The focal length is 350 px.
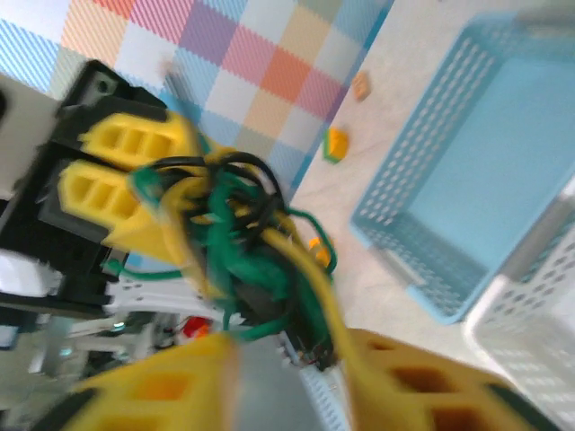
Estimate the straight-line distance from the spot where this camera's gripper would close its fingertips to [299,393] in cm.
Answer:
58.5

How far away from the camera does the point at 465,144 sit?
45.8cm

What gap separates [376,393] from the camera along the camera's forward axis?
0.199 feet

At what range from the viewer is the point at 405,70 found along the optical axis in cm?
60.2

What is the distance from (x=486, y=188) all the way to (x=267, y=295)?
399 mm

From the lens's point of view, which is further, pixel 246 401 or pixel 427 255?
pixel 246 401

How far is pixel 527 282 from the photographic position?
0.999ft

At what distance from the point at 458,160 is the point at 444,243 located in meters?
0.11

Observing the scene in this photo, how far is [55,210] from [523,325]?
383 mm

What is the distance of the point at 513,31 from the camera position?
1.234 feet

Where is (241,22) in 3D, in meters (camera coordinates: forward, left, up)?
(0.668, 0.080, 0.369)

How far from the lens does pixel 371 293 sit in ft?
1.74

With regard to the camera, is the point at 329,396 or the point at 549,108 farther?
the point at 329,396

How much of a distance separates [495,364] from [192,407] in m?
0.31

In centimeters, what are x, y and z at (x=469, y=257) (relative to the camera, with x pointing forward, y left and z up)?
(41.2, -21.8, -4.8)

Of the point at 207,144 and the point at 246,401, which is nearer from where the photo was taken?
the point at 207,144

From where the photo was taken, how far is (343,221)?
2.076 ft

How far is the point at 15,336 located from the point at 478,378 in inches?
39.83

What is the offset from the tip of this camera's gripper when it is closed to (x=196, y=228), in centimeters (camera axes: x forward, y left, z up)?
(2.1, 2.9, 3.1)

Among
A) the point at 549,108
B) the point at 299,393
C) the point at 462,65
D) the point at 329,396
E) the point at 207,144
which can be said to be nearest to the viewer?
the point at 207,144

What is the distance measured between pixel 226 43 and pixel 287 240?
2.202ft

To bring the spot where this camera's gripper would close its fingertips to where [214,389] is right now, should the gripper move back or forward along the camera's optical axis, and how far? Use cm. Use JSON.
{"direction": "back", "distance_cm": 2.9}

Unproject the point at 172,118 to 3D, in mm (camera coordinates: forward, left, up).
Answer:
(138, 44, 38)

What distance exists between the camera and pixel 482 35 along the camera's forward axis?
1.337ft

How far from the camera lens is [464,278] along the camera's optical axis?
16.21 inches

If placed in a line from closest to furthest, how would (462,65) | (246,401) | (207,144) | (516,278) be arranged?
(207,144) < (516,278) < (462,65) < (246,401)

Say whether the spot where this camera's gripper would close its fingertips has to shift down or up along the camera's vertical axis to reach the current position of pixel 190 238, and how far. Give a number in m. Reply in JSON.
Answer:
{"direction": "up", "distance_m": 0.028}
